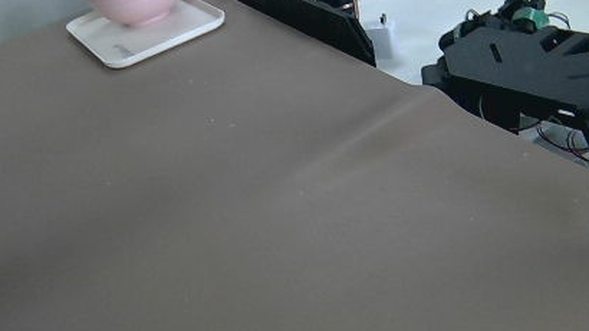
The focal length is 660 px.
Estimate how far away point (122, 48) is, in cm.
111.5
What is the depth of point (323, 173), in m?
0.696
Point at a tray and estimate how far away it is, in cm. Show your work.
Location: (121, 46)
Endpoints: (83, 44), (222, 16)
Apparent size = sqrt((222 - 83)**2 + (44 - 16)**2) = 142 px
Real size ~ 25.4 cm
Distance from the camera = focal length * real size / apparent size = 660 * 25.4 / 142 = 118.1 cm
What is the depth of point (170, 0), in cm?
116.7
